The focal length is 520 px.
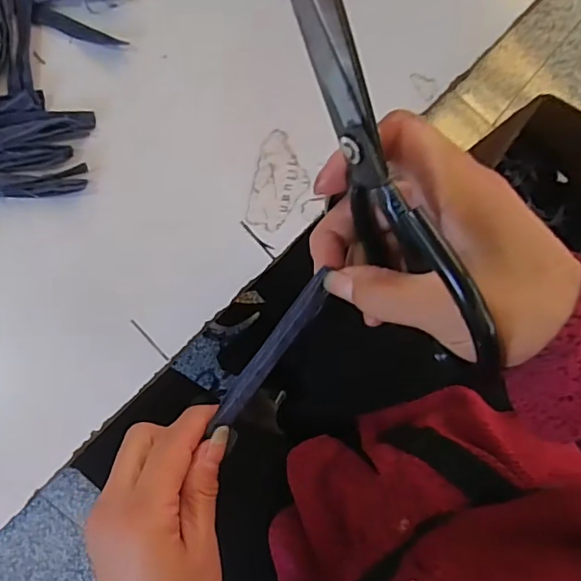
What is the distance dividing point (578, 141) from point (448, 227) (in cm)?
89.0

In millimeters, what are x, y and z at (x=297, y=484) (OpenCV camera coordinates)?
(6, 188, 482)

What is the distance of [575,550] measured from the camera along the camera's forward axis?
287mm

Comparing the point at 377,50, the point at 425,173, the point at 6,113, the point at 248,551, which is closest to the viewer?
the point at 425,173

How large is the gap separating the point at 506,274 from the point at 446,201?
3.7 centimetres

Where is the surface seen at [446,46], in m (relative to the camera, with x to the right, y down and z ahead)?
(0.088, -0.142, 0.361)

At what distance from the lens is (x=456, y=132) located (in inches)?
48.14

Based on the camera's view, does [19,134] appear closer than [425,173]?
No

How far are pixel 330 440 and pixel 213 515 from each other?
0.977 feet

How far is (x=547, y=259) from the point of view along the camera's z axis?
8.93 inches

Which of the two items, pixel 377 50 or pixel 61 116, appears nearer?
pixel 61 116

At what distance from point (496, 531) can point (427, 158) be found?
9.11 inches

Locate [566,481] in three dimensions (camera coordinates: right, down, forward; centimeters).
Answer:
(21.4, 15.5, 43.2)

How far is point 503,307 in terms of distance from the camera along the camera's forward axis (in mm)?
220

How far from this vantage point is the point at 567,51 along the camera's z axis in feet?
4.15

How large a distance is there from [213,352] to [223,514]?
1.019 feet

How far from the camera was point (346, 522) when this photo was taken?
1.379ft

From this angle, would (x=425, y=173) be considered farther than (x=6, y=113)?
No

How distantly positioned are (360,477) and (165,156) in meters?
0.31

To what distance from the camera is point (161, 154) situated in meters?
0.33

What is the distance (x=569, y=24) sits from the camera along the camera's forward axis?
1.27 meters

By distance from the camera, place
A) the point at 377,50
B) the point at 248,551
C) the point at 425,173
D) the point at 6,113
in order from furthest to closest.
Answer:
1. the point at 248,551
2. the point at 377,50
3. the point at 6,113
4. the point at 425,173

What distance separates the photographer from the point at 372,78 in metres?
0.35
